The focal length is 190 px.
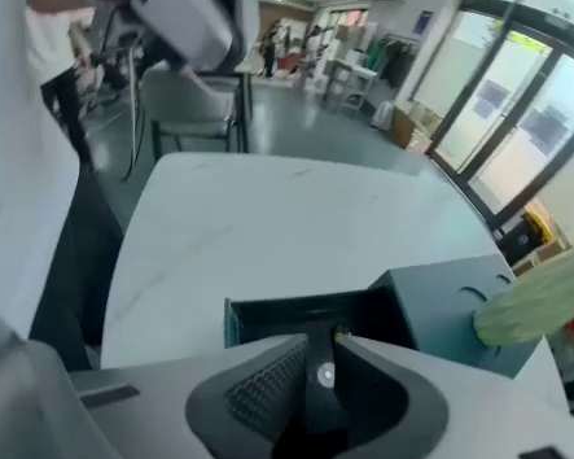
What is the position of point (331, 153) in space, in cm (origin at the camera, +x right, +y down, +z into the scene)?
(45.1, -81.8, 199.6)

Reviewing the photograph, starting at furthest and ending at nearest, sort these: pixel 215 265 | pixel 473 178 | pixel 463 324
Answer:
pixel 473 178
pixel 215 265
pixel 463 324

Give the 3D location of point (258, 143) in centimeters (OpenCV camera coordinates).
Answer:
(-29.8, -85.2, 189.8)

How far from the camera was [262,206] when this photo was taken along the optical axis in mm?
275

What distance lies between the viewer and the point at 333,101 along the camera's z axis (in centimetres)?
321.0

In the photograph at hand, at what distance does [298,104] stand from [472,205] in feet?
9.87

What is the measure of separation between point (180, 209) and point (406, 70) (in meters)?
3.75

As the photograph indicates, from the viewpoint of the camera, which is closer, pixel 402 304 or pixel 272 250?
pixel 402 304

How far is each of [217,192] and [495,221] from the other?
9.760 feet

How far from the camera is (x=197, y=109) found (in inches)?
33.06

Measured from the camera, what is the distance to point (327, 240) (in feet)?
0.83

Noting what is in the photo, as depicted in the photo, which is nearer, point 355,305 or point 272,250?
point 355,305

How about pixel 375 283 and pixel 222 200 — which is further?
pixel 222 200

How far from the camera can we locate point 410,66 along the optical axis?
217.8 cm

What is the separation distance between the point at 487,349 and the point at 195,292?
0.30 meters

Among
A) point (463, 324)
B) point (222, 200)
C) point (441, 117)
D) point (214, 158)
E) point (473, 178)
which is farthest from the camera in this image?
point (441, 117)

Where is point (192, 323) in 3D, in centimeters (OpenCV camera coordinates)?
(-9.2, 8.7, 17.0)

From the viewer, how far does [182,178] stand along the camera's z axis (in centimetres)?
28.7

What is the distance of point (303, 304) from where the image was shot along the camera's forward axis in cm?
15.9

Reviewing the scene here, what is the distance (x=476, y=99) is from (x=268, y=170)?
10.951 ft

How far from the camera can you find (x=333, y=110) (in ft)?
9.72

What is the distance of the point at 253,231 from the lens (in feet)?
0.81

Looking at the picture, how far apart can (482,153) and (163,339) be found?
127.14 inches
